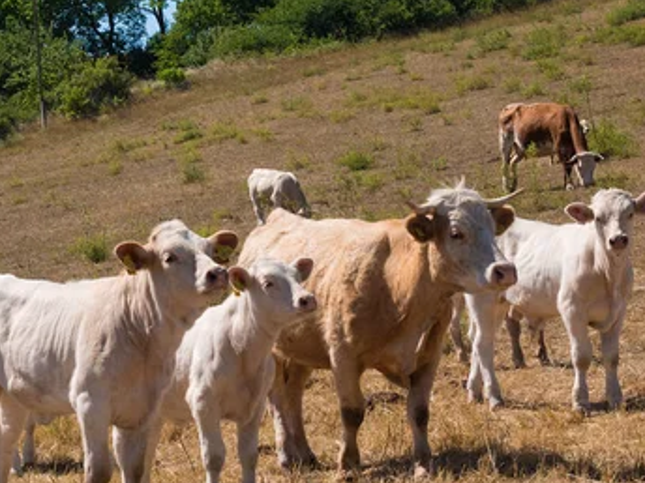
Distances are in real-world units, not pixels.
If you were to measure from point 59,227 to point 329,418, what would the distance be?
18226 mm

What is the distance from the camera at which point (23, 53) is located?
6742 centimetres

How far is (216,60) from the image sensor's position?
2305 inches

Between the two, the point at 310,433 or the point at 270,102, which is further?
the point at 270,102

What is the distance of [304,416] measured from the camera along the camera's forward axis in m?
11.4

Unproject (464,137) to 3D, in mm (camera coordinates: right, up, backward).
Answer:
(3409, 2517, -31098)

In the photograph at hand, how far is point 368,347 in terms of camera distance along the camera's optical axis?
30.0ft

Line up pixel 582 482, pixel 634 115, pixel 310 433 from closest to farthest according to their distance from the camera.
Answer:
pixel 582 482 → pixel 310 433 → pixel 634 115

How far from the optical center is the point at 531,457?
901cm

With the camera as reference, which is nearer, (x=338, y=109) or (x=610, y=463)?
(x=610, y=463)

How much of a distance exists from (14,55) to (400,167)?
44437mm

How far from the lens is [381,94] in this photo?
131ft

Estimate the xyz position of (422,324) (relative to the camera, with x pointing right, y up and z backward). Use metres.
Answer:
(0.70, -0.59, -9.07)

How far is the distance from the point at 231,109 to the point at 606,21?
13.3 metres

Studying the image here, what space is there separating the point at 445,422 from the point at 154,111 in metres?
39.0

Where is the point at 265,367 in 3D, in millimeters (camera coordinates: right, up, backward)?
(-376, -832, -8383)

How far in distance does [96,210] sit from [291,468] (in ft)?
68.1

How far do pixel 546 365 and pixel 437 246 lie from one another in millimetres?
4528

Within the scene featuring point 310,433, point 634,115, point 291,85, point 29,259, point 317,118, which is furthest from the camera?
point 291,85

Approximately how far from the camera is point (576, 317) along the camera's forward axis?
11.1 m

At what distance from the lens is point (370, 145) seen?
105ft

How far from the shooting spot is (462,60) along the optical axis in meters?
43.8

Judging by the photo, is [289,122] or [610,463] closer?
[610,463]
